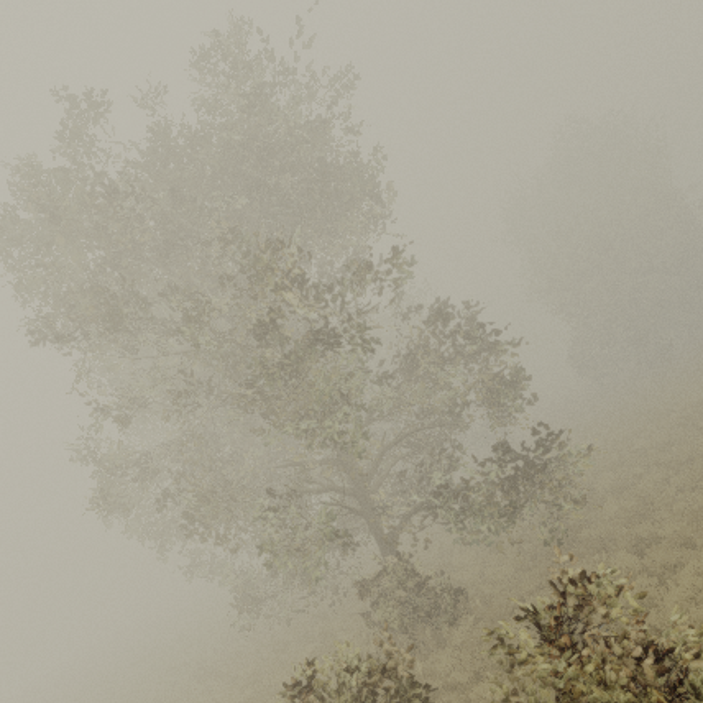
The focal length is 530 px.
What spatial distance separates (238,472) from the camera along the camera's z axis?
1707 cm

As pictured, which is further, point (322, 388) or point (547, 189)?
point (547, 189)

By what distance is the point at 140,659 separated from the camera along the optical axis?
30.0m

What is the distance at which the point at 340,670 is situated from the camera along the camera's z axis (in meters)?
7.53

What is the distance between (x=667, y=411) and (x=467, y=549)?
38.0ft

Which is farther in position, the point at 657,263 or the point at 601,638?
the point at 657,263

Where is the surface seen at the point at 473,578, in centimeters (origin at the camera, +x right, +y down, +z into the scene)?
(365, 696, 1566)

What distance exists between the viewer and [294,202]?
1484 cm

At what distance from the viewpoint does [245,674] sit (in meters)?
17.5

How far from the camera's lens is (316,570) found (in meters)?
11.5

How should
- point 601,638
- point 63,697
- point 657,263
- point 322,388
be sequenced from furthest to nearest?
1. point 657,263
2. point 63,697
3. point 322,388
4. point 601,638

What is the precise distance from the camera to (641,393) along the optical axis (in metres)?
31.9

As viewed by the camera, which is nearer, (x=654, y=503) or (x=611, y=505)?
(x=654, y=503)

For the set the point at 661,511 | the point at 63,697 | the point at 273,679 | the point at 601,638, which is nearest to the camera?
the point at 601,638

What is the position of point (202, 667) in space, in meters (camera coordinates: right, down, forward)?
(-6.47, 13.74, 20.90)

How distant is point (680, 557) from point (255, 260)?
1095 cm

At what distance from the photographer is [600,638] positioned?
4937 mm

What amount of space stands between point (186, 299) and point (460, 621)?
35.3 feet

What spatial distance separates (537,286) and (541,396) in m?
26.6

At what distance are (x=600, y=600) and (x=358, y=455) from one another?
5.50 m
